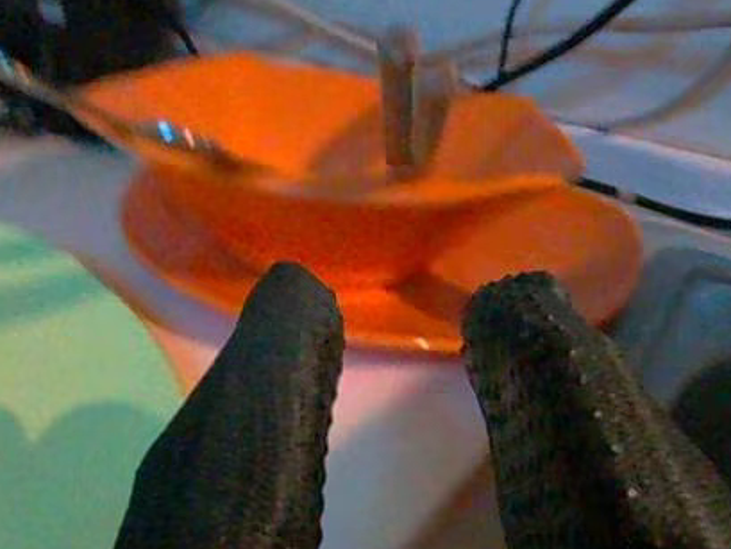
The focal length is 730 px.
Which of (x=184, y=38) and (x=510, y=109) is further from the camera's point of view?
(x=184, y=38)

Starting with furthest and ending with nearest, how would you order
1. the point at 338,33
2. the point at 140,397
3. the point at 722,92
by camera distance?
the point at 338,33, the point at 722,92, the point at 140,397

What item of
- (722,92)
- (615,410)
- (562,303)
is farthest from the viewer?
(722,92)

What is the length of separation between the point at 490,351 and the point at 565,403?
21 mm

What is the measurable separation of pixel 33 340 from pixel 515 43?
32.5 cm

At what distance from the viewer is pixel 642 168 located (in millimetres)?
415

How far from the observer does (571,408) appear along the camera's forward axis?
2.84 inches

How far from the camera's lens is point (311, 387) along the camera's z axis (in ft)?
0.251

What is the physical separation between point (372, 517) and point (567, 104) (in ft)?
1.076

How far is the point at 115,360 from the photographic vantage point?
0.659ft

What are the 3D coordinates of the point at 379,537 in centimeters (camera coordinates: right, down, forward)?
(0.3, 6.2, 17.2)

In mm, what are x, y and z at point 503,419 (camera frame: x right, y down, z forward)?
(16, 17, 87)

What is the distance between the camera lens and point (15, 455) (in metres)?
0.167

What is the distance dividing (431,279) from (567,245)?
0.073 m

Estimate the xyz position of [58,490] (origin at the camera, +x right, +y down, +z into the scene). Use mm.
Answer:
(-67, 47, 158)

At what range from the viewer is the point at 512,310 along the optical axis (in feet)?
0.300

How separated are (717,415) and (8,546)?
0.809 ft

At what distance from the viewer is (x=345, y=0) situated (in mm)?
487

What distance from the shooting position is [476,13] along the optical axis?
0.433m

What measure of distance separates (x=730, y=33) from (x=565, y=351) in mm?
363

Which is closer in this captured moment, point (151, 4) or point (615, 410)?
point (615, 410)

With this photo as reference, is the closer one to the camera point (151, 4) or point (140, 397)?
point (140, 397)

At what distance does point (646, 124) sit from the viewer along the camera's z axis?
0.419m
